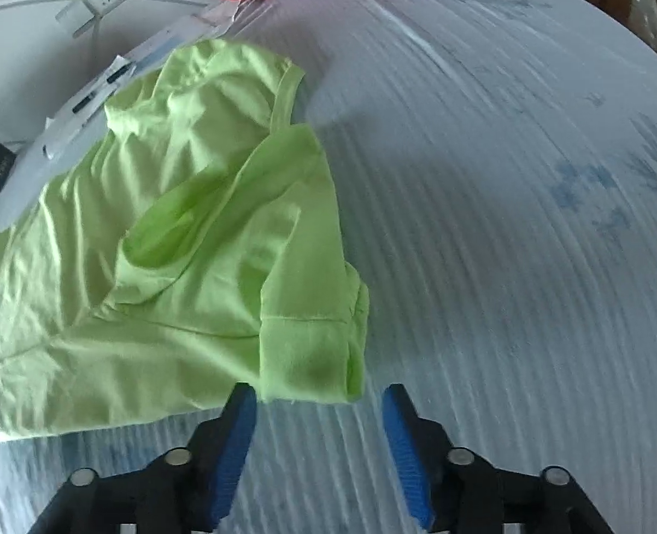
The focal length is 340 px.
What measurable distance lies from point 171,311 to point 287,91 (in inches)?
7.32

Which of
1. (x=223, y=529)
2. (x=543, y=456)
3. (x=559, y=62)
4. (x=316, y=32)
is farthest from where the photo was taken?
(x=316, y=32)

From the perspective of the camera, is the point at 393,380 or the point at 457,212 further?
the point at 457,212

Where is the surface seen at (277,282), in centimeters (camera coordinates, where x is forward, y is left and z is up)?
(14.1, 2.1, -0.6)

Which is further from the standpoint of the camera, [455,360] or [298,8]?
[298,8]

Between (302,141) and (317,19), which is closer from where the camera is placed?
(302,141)

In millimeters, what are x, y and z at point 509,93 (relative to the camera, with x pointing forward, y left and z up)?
(196, -130, 128)

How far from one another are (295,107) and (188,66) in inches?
6.06

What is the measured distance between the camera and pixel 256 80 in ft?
0.835

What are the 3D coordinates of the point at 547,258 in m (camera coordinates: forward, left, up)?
(0.149, -0.113, 0.007)

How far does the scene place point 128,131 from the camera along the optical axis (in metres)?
0.294

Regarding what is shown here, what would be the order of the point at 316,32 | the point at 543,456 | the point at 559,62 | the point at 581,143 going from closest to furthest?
the point at 543,456 → the point at 581,143 → the point at 559,62 → the point at 316,32

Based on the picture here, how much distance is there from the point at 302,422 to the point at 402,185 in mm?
137

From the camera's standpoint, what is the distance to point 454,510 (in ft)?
0.187

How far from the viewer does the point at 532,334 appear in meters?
0.137

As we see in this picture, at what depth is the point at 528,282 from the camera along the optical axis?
147 mm

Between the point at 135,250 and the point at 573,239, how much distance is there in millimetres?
241

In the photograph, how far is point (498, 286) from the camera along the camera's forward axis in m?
0.151

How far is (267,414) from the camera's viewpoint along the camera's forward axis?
15.5cm

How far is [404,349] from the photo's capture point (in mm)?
151

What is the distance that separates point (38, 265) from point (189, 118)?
23.7 cm

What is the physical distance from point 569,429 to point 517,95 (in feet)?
0.704

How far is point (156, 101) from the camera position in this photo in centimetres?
28.3
